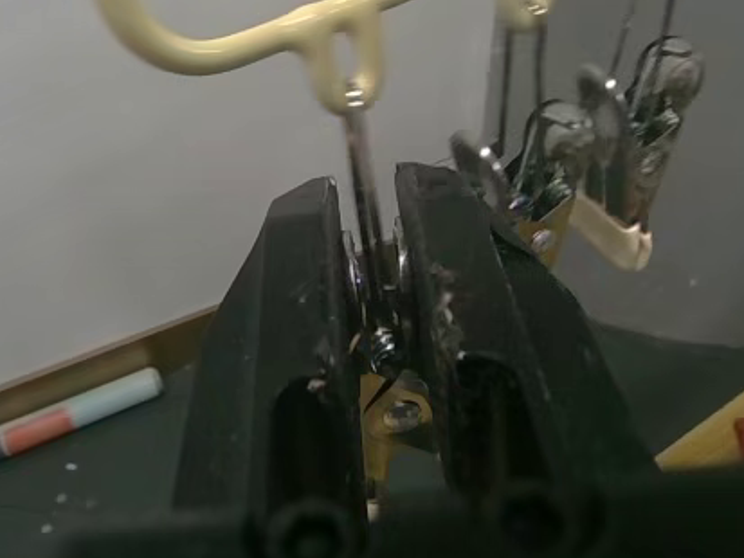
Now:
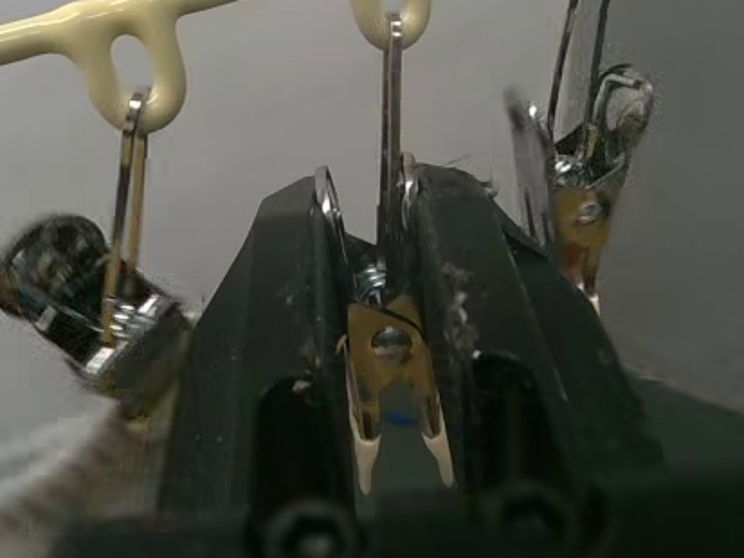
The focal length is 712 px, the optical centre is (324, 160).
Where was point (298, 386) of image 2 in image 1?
on the gripper
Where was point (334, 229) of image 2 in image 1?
on the gripper
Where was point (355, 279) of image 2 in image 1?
on the gripper
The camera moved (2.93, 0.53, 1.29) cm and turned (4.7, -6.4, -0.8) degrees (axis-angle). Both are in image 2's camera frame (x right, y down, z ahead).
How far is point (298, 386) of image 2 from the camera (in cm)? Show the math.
Match in image 1: it moves with the camera, so can't triangulate
Depth by eye ~ 6.6 cm
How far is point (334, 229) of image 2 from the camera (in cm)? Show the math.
Match in image 1: it moves with the camera, so can't triangulate
Depth by eye ~ 9.3 cm
